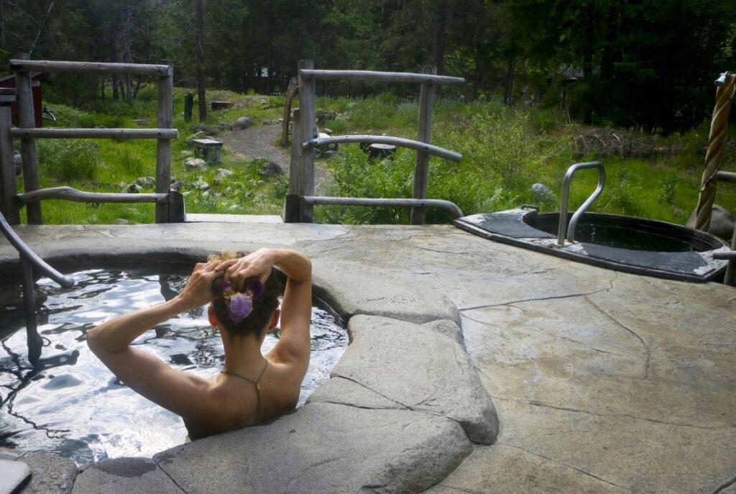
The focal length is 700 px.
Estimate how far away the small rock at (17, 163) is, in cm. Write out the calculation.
Edges: (16, 152), (19, 175)
Actual span ~ 34.2 cm
Span in the image = sqrt((19 - 16)**2 + (175 - 152)**2) = 23 px
Depth = focal length * actual span / span in the image = 700 * 34.2 / 23 = 1040.9 cm
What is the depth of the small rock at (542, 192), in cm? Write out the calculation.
Edges: (530, 191), (553, 192)
Actual span ~ 28.9 cm
Span in the image = sqrt((553 - 530)**2 + (192 - 191)**2) = 23 px
Depth = focal length * actual span / span in the image = 700 * 28.9 / 23 = 879.6 cm
